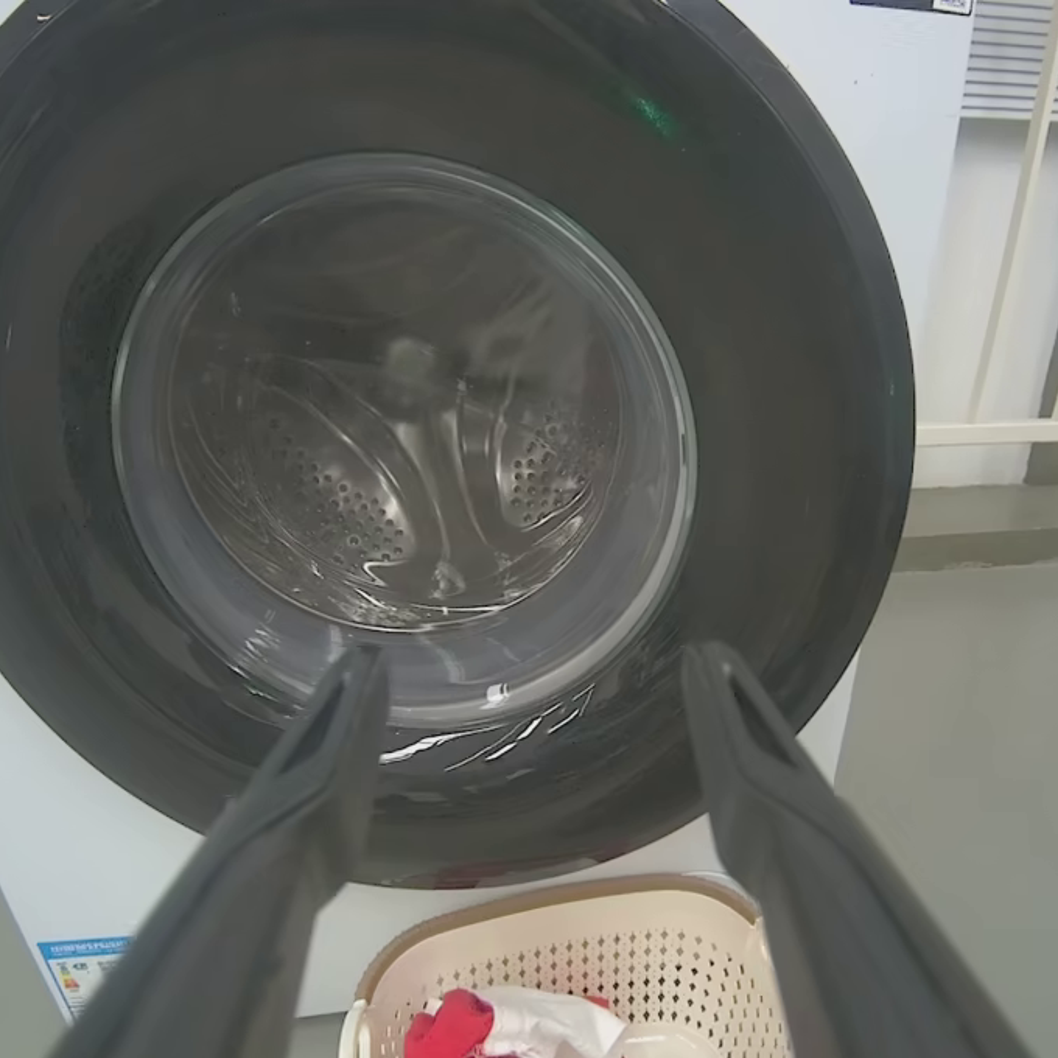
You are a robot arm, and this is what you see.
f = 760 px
narrower than 30 inches, the perforated steel drum?
yes
What's the depth of the perforated steel drum in this frame?
18.3 inches
